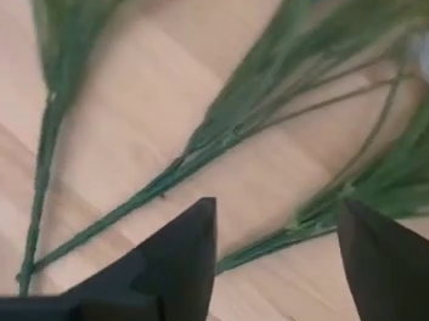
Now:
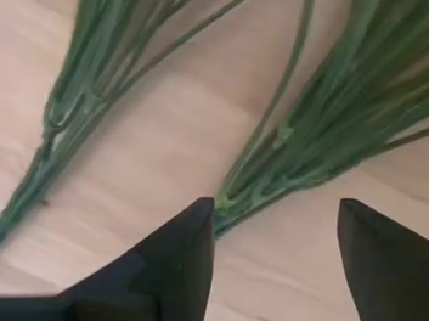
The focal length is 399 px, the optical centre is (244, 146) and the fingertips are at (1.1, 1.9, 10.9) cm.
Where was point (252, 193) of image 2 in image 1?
[315, 224]
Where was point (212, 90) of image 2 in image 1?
[305, 151]
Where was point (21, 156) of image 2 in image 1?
[157, 162]
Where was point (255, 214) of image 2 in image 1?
[313, 239]
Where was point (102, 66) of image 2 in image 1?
[239, 117]
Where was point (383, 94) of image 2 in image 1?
[419, 181]
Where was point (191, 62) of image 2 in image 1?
[298, 129]
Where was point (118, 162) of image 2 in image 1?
[225, 182]
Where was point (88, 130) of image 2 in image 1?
[213, 155]
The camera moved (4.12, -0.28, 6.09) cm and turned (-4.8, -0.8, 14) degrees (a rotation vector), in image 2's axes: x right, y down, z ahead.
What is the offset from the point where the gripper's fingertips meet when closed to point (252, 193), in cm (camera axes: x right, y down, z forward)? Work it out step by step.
In image 1: (315, 224)
Lens distortion: small
Without the rotation = (315, 224) rotated by (4.8, 0.8, -14) degrees = (333, 170)
Parallax in x = 333 − 252 = 81 px
Pixels from centre = 333 − 244 = 89 px
Depth = (focal length × move right − pixels from centre × move ahead) / parallax = (399 × 4.12 − 89 × 6.09) / 81 = (1643.88 − 542.01) / 81 = 1101.87 / 81 = 13.6 cm
Right of the camera = (x − centre x) × depth / focal length = (252 − 244) × 13.6 / 399 = 0.3 cm
Down from the camera = (y − centre y) × depth / focal length = (193 − 146) × 13.6 / 399 = 1.6 cm
From the fingertips = (right, down, depth) − fingertips = (0.3, 1.6, 13.6) − (1.1, 1.9, 10.9) = (-0.8, -0.3, 2.7) cm
If I closed now, would that point be between the fingertips? no
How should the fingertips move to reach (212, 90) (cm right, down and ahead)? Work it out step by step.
In image 1: (305, 151)
Lens distortion: small
Without the rotation = (305, 151) rotated by (4.8, 0.8, -14) degrees = (306, 102)
Parallax in x = 306 − 212 = 94 px
Pixels from centre = 306 − 244 = 62 px
Depth = (focal length × move right − pixels from centre × move ahead) / parallax = (399 × 4.12 − 62 × 6.09) / 94 = (1643.88 − 377.58) / 94 = 1266.3 / 94 = 13.5 cm
Right of the camera = (x − centre x) × depth / focal length = (212 − 244) × 13.5 / 399 = -1.1 cm
Down from the camera = (y − centre y) × depth / focal length = (90 − 146) × 13.5 / 399 = -1.9 cm
From the fingertips = (right, down, depth) − fingertips = (-1.1, -1.9, 13.5) − (1.1, 1.9, 10.9) = (-2.2, -3.8, 2.6) cm
If I closed now, would that point be between the fingertips? no
